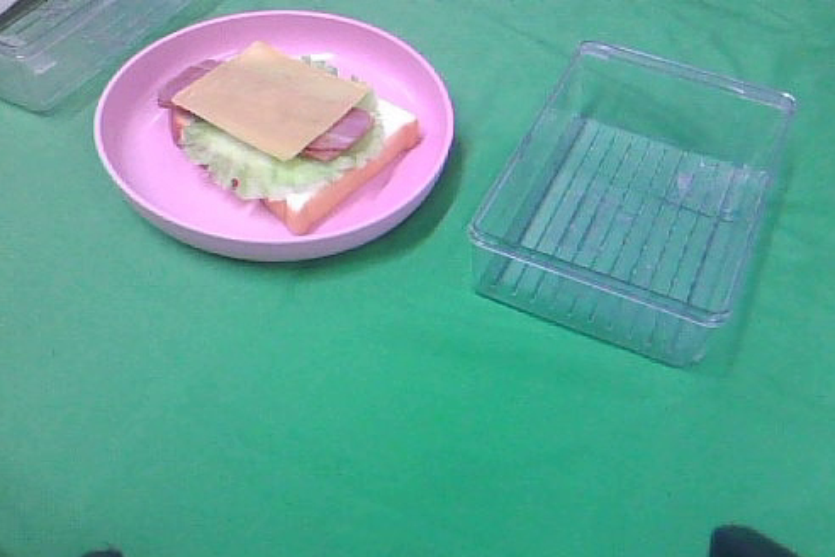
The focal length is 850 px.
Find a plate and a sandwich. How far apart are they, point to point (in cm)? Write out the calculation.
Plate: at (153, 174), depth ≈ 48.9 cm
Sandwich: at (289, 135), depth ≈ 47.9 cm
Offset in the image plane ≈ 8.2 cm
Depth offset = 48.9 − 47.9 = 1.0 cm
Straight-line distance = √(offset in the image plane² + depth offset²) = √(8.2² + 1.0²) = 8.3 cm
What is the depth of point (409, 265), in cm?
47.0
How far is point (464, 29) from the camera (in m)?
0.600
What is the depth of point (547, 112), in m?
0.505
